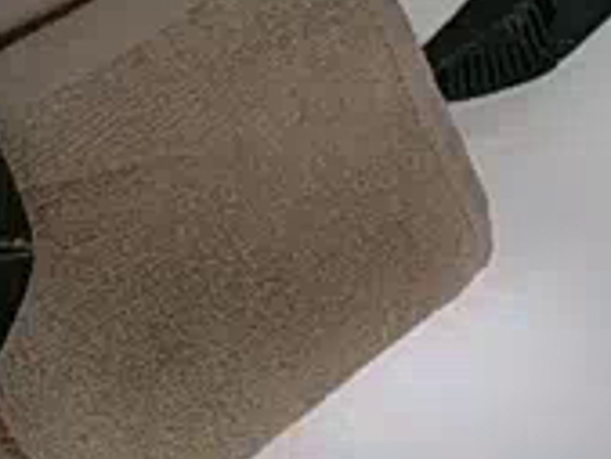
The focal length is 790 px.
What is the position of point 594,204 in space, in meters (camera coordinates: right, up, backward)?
(0.148, 0.013, -0.406)

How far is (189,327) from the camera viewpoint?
0.236 m

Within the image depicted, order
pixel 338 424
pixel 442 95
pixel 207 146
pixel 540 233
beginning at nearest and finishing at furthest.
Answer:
pixel 207 146, pixel 442 95, pixel 338 424, pixel 540 233

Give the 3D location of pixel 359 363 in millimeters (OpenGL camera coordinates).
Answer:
(18, -45, -266)

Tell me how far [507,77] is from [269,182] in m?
0.086

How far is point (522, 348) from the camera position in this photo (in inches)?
15.35

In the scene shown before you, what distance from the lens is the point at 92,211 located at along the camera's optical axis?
217 millimetres

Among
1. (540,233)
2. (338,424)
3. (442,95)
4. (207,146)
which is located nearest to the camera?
(207,146)

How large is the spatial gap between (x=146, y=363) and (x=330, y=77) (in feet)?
0.335

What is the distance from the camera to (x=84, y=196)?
0.215 meters

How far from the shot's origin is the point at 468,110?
352 mm

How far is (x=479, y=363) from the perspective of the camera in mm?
376

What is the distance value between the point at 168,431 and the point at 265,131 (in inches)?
3.74

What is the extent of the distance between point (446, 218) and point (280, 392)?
0.081 meters

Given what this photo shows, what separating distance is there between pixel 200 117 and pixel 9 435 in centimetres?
10.5

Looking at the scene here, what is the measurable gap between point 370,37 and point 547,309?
211mm

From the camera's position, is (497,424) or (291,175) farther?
(497,424)

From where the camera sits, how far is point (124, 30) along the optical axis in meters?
0.210

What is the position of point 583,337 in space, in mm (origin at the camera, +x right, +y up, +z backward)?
(147, -57, -415)

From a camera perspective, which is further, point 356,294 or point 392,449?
point 392,449

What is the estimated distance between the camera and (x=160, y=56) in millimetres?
216

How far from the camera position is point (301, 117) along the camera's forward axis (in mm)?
239

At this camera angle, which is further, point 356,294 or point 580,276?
point 580,276
